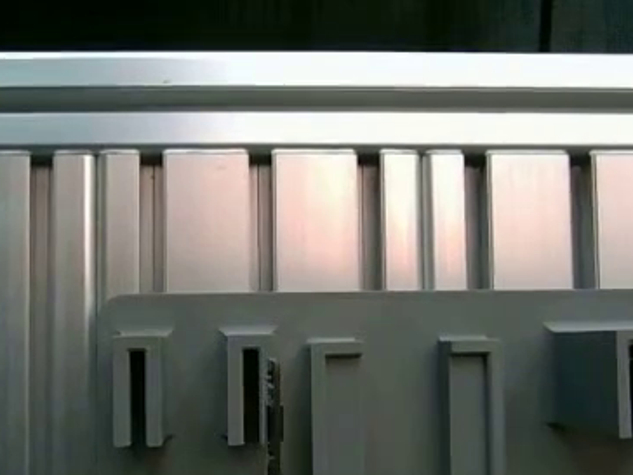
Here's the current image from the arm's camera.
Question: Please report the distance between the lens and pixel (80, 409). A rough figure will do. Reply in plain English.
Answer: The camera is 9 in from pixel (80, 409).

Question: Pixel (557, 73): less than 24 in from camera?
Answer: yes

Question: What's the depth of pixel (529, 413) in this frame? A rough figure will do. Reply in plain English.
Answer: Around 10 in.

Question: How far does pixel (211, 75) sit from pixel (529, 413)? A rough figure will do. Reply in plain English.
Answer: Close to 7 in.

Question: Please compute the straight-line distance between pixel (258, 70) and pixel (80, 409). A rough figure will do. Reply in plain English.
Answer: Around 5 in, point to point.

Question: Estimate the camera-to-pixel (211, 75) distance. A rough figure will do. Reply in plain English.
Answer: 10 in or so.

